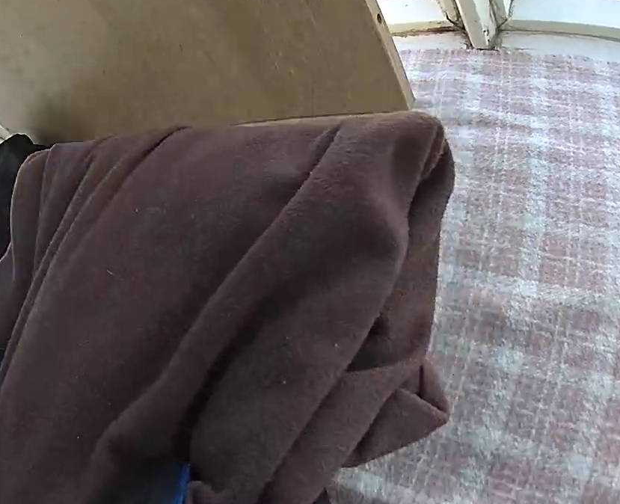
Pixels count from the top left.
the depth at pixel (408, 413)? 12.5 cm
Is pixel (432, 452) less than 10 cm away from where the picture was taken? No
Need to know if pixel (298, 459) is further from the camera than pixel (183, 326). No
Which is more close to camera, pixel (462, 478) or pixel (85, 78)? Pixel (462, 478)
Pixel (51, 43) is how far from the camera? 33.4 cm
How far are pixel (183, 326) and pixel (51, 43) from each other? 35.7 cm
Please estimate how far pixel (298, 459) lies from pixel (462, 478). 13.7 cm
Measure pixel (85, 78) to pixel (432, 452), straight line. 40.3 cm
